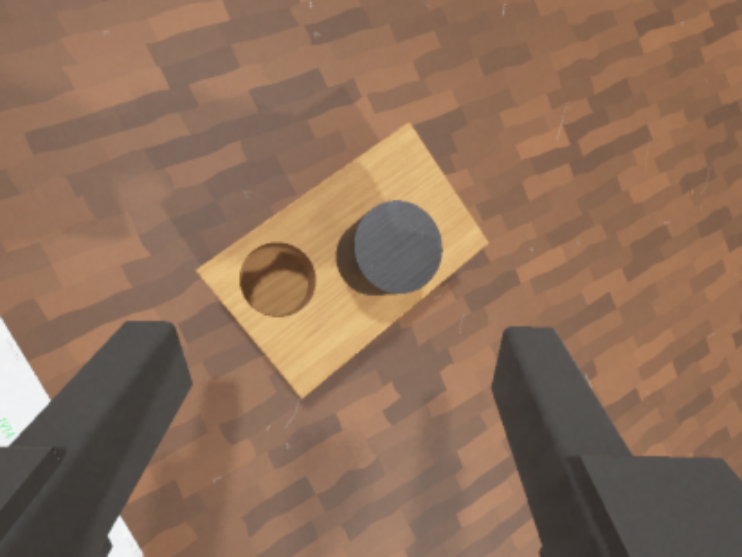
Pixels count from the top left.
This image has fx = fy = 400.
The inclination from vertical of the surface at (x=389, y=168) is 90°.
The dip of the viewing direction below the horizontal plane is 74°.
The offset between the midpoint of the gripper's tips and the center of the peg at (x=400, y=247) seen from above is 41 mm.
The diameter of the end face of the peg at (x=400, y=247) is 31 mm.
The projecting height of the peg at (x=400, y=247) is 32 mm.
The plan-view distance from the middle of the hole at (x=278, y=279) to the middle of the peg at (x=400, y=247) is 39 mm.
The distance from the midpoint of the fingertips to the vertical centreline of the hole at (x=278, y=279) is 28 mm.
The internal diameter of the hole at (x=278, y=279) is 29 mm.
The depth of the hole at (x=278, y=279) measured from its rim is 27 mm.
